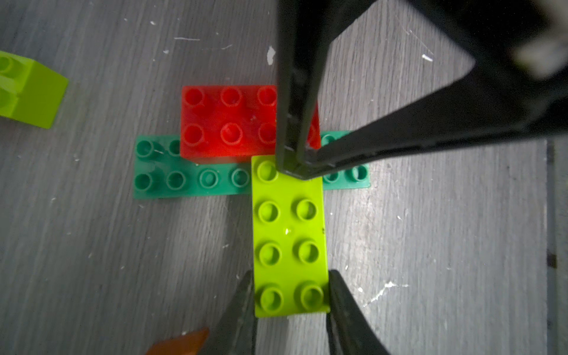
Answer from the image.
how much farther is point column 171, row 230 compared to the lime green brick at column 289, row 234
Measure in cm. A rough figure will do. Digits only.

3

Estimate the camera's range to point column 166, row 174. Measure in cm. A rough figure will do. Digits only.

10

Which one is more in the foreground, point column 228, row 174 or point column 477, row 201?

point column 228, row 174

Give me the range from the camera to the red brick at column 230, row 123. Measure in cm. A rough figure will do. Digits only.

9

How far is the dark green brick at column 190, row 181 from me, looking through this camera (cm)? A rough figure will do. Digits only.

10

